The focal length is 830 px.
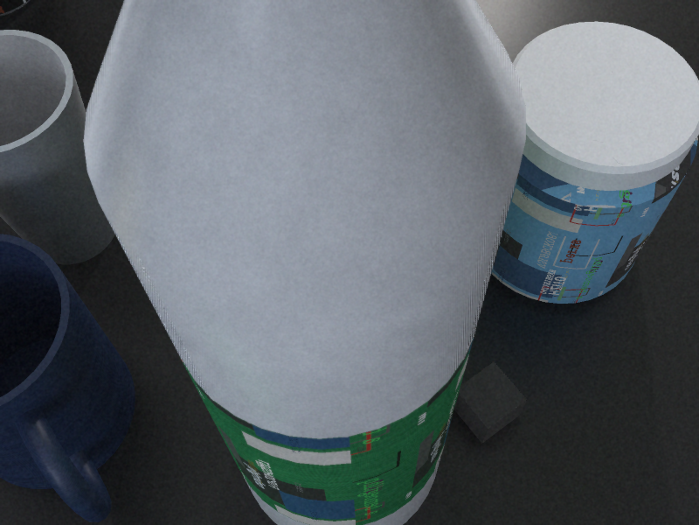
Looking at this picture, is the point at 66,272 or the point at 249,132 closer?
the point at 249,132

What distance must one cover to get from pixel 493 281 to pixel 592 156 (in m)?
0.113

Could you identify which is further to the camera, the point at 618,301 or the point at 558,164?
the point at 618,301

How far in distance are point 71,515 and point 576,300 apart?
247mm

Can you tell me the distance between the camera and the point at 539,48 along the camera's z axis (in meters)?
0.333

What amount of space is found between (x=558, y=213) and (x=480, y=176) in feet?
0.632

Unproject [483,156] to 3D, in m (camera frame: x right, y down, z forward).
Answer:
(0.024, -0.019, 0.146)

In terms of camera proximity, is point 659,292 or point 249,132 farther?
point 659,292

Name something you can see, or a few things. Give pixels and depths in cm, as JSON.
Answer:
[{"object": "mug", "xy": [59, 386], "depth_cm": 30.1}, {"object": "jar", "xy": [594, 157], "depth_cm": 30.6}]

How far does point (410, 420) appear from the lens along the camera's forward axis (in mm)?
220

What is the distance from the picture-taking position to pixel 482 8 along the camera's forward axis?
1.623 feet

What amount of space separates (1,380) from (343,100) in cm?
31.4

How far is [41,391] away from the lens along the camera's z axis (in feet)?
0.960

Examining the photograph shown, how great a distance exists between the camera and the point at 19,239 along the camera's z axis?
1.026 feet

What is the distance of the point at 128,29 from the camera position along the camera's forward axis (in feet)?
0.443

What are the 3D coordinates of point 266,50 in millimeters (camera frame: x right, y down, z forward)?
(-12, -31, 119)

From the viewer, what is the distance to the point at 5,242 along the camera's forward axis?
0.313 meters

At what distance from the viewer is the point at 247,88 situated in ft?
0.403
